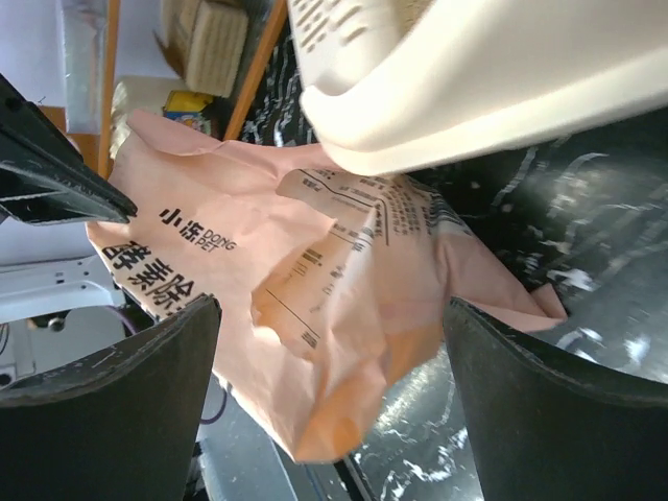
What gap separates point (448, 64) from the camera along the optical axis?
12.5 cm

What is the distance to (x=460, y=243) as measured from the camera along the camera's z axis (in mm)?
225

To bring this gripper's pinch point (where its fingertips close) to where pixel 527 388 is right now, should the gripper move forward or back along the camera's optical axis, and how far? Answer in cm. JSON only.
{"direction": "back", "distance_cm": 6.4}

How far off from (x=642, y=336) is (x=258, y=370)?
0.182 meters

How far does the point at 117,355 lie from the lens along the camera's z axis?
92 mm

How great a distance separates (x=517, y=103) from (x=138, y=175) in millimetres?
221

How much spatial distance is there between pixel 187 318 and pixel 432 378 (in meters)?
0.234

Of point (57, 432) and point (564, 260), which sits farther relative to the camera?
point (564, 260)

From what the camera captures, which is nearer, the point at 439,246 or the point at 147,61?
the point at 439,246

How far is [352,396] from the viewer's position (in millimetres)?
183

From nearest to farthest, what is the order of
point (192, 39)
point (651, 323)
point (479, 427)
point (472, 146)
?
point (479, 427), point (472, 146), point (651, 323), point (192, 39)

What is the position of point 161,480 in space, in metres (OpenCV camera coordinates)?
(-0.043, 0.055, 0.099)

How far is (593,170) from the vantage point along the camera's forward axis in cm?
20.3

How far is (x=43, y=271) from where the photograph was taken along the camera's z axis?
0.522 m

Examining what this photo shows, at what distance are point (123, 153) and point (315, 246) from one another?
0.144 m

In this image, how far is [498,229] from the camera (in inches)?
9.86

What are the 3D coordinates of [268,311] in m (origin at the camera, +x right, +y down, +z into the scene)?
(-0.033, 0.027, 0.198)

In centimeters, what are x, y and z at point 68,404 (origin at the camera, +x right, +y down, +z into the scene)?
(-4.3, 2.4, 6.5)

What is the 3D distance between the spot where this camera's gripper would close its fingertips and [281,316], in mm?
53

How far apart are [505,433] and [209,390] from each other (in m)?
0.762

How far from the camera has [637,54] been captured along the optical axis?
110mm

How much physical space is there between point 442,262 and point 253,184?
0.424 feet

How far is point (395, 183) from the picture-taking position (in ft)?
0.756

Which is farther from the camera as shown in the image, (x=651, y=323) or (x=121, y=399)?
(x=651, y=323)

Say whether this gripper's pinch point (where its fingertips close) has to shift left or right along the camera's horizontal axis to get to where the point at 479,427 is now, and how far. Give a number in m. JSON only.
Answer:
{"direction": "right", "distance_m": 0.041}

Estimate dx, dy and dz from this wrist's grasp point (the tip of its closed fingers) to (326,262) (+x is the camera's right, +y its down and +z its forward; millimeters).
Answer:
(-4, -16, 58)

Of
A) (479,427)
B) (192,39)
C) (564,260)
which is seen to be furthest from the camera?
(192,39)
